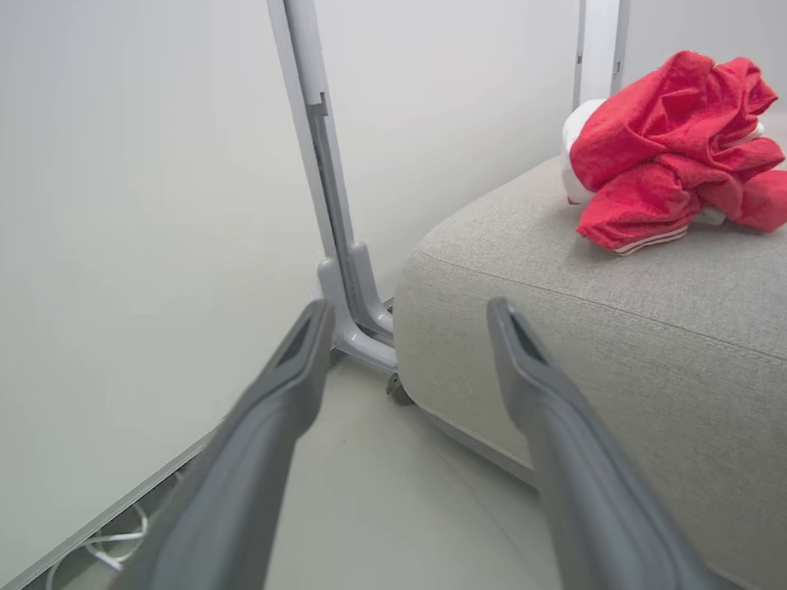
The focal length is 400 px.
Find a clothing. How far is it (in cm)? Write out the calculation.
Position in the image: (678, 154)
Opposite edges: (663, 64), (688, 226)
Size in pixels = sqrt((688 - 663)^2 + (226 - 64)^2) = 164 px
Physical size: about 14.2 cm
Distance = focal length * physical size / size in pixels = 400 * 14.2 / 164 = 34.6 cm
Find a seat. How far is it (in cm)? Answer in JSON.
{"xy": [719, 326], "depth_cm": 29.8}
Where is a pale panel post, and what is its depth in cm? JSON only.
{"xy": [332, 204], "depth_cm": 69.2}
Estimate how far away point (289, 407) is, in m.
0.078
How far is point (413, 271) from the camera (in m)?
0.493
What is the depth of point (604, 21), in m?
1.222
